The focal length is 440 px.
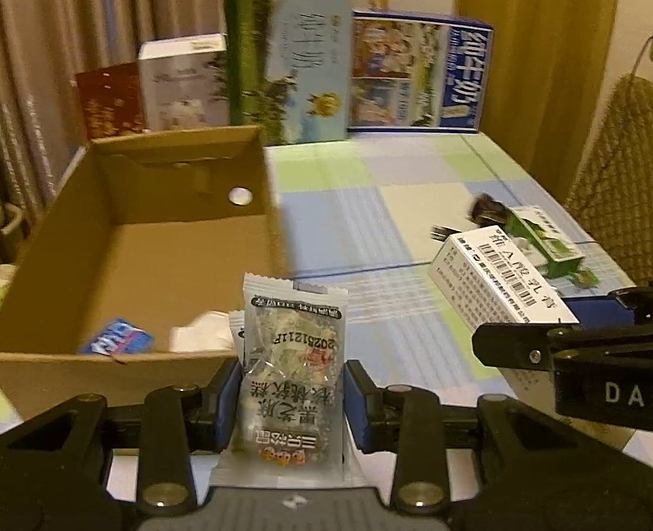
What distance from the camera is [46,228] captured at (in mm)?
336

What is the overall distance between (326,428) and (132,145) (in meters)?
0.450

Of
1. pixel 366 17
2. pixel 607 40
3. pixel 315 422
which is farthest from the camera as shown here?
pixel 607 40

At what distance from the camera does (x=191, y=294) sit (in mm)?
456

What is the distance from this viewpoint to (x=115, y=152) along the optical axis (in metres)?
0.471

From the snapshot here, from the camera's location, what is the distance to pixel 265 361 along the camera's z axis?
0.145 metres

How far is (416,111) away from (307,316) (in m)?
0.720

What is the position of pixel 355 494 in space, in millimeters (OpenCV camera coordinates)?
(5, 36, 62)

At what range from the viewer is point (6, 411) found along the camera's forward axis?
316mm

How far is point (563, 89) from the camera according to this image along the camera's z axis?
3.078ft

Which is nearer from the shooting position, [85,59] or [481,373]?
[481,373]

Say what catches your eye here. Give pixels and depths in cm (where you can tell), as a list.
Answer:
- clear snack packet [292, 360]
- open cardboard box [165, 220]: 54.6 cm
- blue packet [118, 340]: 35.6 cm

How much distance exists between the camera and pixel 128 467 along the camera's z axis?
0.295 meters

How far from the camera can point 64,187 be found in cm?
37.7

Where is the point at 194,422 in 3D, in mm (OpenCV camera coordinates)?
(-32, 39, 99)

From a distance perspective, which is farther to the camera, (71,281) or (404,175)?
(404,175)

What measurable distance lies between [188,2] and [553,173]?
4.285 feet

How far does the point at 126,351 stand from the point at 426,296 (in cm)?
31.6
